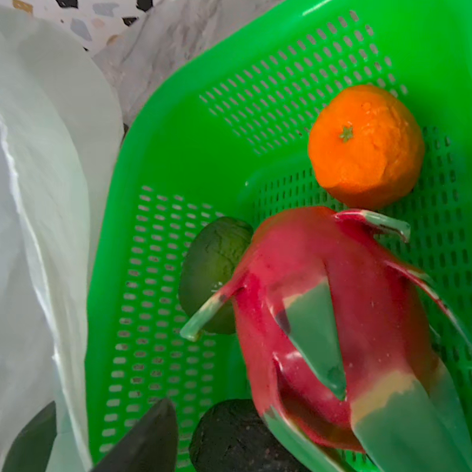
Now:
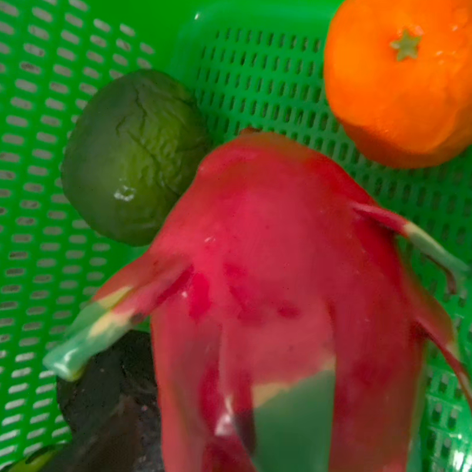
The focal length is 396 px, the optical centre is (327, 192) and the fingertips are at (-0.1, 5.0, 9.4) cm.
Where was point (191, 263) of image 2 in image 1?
[248, 268]
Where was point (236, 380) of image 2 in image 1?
[274, 299]
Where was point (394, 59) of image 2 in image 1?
[343, 142]
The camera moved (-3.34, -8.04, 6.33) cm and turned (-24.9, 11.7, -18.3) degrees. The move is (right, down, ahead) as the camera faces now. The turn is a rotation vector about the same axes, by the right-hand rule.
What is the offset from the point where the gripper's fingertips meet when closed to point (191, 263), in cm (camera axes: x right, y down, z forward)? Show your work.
Match in image 1: (248, 268)
Lens distortion: small
With the camera's turn undone = (248, 268) rotated by (24.9, -11.7, 18.3) degrees = (163, 48)
Shift in y = 48 - 263 = -215 px
Pixels from centre = 48 - 192 = -144 px
Depth = (focal length · move down - pixels from centre · move ahead) / shift = (396 · (-8.04) - (-144) · 6.33) / (-215) = (-3183.84 - (-911.52)) / (-215) = -2272.32 / (-215) = 10.6 cm
Right of the camera = (x - centre x) · depth / focal length = (191 - 327) · 10.6 / 396 = -3.6 cm
Down from the camera = (y - centre y) · depth / focal length = (263 - 192) · 10.6 / 396 = 1.9 cm
Offset = (right, down, depth) - fingertips = (-3.6, 1.9, 10.6) - (-0.1, 5.0, 9.4) = (-3.5, -3.1, 1.2) cm
Between the fingers? no
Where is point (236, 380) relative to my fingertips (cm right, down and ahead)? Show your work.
Match in image 1: (274, 299)
Lens distortion: small
With the camera's turn undone = (274, 299) rotated by (24.9, -11.7, 18.3) degrees = (185, 90)
Shift in y = 90 - 380 = -290 px
Pixels from centre = 90 - 192 = -102 px
Depth = (focal length · move down - pixels from centre · move ahead) / shift = (396 · (-8.04) - (-102) · 6.33) / (-290) = (-3183.84 - (-645.66)) / (-290) = -2538.18 / (-290) = 8.8 cm
Right of the camera ≈ -2.0 cm
Down from the camera ≈ 3.9 cm
Offset = (right, down, depth) - fingertips = (-2.0, 3.9, 8.8) - (-0.1, 5.0, 9.4) = (-1.9, -1.1, -0.6) cm
Between the fingers? maybe
